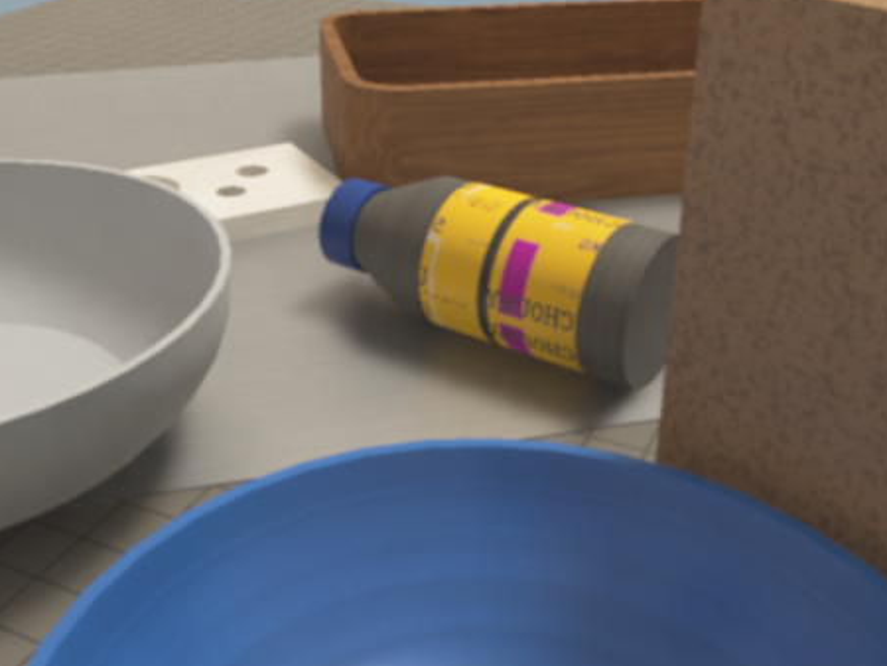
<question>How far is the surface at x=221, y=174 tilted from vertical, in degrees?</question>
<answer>90°.</answer>
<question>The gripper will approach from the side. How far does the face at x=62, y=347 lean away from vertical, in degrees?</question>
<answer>90°.</answer>
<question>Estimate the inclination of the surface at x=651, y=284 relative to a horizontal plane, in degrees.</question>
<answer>89°.</answer>
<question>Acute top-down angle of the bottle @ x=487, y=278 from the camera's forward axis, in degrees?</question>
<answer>57°.</answer>
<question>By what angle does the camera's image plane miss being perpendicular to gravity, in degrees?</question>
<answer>61°.</answer>
